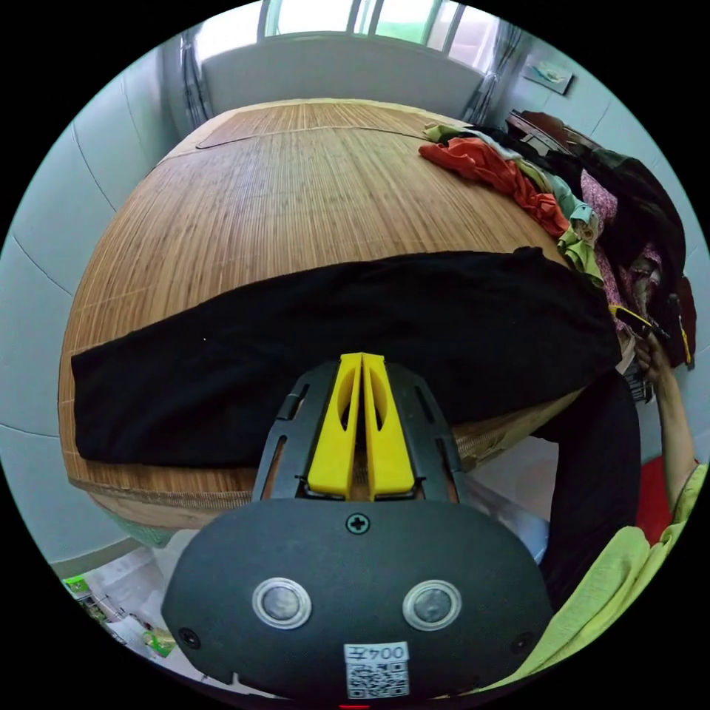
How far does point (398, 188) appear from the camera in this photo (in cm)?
29.4

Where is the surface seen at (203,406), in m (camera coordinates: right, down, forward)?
(-0.134, 0.039, 0.151)

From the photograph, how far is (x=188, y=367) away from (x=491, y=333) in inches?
12.61

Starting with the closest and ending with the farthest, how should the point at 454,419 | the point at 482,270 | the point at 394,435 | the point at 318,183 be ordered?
the point at 394,435, the point at 454,419, the point at 482,270, the point at 318,183

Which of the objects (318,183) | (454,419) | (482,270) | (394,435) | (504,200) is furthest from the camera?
(504,200)

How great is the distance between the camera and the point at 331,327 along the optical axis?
18.8cm

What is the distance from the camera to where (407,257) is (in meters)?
0.23

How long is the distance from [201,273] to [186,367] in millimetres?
126

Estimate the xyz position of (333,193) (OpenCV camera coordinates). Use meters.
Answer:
(-0.037, -0.267, 0.268)

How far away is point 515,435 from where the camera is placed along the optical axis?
22.6 cm

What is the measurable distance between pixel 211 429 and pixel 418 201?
43.0cm

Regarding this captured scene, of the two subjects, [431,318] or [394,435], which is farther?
[431,318]

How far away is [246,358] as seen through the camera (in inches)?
6.64

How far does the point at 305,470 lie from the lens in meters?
0.07

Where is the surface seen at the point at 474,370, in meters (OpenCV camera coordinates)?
(0.120, 0.009, 0.195)

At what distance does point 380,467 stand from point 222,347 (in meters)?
0.17

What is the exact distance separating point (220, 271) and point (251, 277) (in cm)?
4.6

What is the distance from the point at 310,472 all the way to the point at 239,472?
0.13 meters

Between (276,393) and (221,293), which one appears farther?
(221,293)

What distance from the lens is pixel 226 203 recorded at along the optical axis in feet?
0.80

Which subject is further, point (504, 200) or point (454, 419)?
point (504, 200)

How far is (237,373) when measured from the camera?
16.2 centimetres

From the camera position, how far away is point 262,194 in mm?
253
